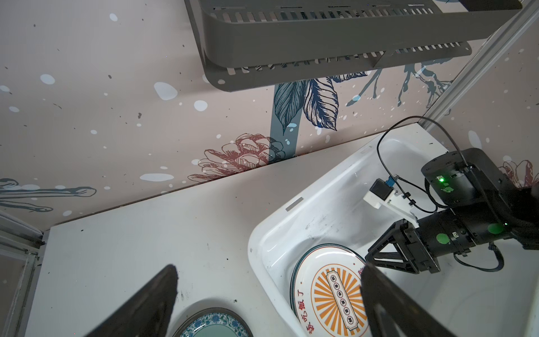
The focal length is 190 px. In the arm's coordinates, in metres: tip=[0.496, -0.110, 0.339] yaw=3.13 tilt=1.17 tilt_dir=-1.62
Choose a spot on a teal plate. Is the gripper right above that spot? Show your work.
Teal plate: at (214, 322)
Where the gripper would land: (252, 318)
Error right in the image ≈ -0.065 m
Error up in the image ≈ -0.006 m
Image right, in the arm's axes = (cos(yaw), sin(yaw)) = (cos(3.13), sin(3.13)) = (-1.000, 0.012)
Image up, in the arm's axes = (-sin(yaw), cos(yaw)) = (-0.012, -1.000)
Move = error right × image right + error up × image up = -0.065 × (-1.000, 0.012) + (-0.006) × (-0.012, -1.000) = (0.065, 0.005) m
Target = tip + move = (0.496, -0.110) + (0.065, 0.005) = (0.561, -0.105) m
Distance to move = √(0.065² + 0.005²) = 0.065 m
Lined up (within 0.02 m)? 0.065 ≥ 0.02, so no
